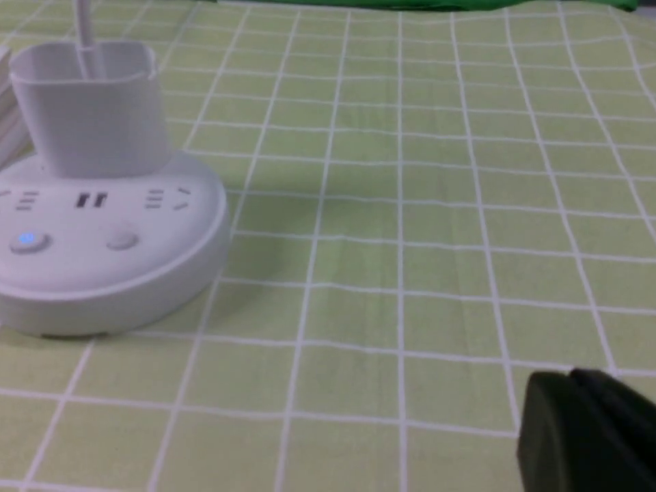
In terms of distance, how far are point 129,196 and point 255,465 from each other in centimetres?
15.9

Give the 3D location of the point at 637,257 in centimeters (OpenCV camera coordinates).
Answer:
(17.4, 0.7, 34.5)

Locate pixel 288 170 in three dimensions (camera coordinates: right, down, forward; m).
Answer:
(-0.026, -0.050, 0.408)

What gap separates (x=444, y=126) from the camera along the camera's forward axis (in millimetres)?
452

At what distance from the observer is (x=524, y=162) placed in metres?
0.418

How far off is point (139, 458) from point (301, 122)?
10.88 inches

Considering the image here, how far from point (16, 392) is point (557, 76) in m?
0.451

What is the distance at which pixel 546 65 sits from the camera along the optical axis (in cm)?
52.4

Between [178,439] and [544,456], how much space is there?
0.661 feet

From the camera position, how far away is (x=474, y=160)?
419 mm

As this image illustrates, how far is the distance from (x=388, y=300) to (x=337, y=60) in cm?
28.5

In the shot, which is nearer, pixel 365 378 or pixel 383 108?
pixel 365 378

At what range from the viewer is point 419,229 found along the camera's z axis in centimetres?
36.2

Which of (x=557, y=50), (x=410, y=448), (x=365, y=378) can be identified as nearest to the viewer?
(x=410, y=448)

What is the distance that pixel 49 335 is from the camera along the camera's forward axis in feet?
0.974

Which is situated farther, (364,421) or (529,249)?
(529,249)

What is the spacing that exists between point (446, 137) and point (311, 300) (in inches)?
7.33

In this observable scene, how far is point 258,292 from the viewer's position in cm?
32.2

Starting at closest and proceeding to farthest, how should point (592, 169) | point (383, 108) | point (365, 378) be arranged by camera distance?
1. point (365, 378)
2. point (592, 169)
3. point (383, 108)

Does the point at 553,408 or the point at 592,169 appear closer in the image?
the point at 553,408

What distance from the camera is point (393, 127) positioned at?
45.2 centimetres

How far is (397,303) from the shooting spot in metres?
0.317

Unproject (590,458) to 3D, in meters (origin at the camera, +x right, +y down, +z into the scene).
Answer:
(0.036, 0.029, 0.083)
